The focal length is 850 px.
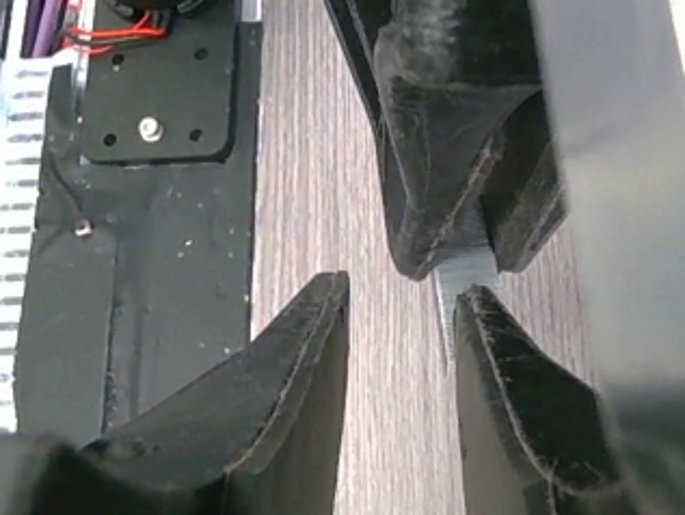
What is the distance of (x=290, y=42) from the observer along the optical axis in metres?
0.394

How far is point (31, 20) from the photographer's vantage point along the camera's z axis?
426 mm

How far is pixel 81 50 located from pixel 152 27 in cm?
3.8

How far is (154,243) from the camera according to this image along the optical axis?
0.382 meters

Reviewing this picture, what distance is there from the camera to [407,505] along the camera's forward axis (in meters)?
0.339

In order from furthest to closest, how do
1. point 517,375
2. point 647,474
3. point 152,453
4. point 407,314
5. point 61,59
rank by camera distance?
point 61,59 → point 407,314 → point 517,375 → point 152,453 → point 647,474

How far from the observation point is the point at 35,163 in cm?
40.1

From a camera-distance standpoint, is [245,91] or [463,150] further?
[245,91]

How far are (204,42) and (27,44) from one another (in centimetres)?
9.6

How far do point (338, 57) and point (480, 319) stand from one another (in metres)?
0.287

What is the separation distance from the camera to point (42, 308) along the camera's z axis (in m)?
0.384

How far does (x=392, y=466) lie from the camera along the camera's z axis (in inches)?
13.52

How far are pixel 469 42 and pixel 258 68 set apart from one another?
0.342 m

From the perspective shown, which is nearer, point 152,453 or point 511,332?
point 152,453

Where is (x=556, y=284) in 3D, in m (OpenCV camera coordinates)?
(0.089, 0.011, 0.347)

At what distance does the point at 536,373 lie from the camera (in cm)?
9.7

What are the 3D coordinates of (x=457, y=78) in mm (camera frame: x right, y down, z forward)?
(9, -14, 66)

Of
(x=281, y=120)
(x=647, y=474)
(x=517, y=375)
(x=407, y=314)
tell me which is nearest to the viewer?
(x=647, y=474)

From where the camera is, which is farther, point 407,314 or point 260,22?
point 260,22

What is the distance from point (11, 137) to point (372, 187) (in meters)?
0.174

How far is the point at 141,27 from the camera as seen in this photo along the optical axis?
395 millimetres

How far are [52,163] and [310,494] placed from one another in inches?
12.91

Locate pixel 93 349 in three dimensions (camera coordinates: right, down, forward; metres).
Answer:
(-0.105, 0.038, 0.375)
